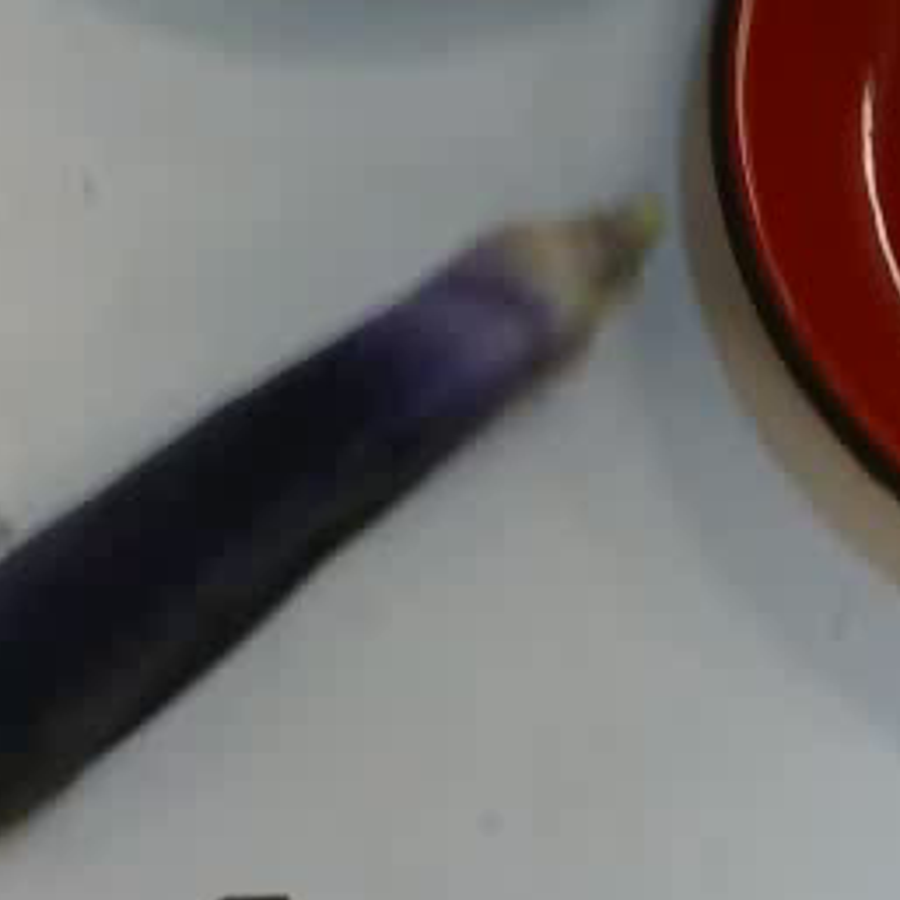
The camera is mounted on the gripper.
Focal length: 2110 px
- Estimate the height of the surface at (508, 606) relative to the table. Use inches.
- It's 0.0 inches up.
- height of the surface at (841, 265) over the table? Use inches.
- Its height is 0.8 inches.
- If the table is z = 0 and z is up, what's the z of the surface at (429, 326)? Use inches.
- Its height is 1.2 inches.
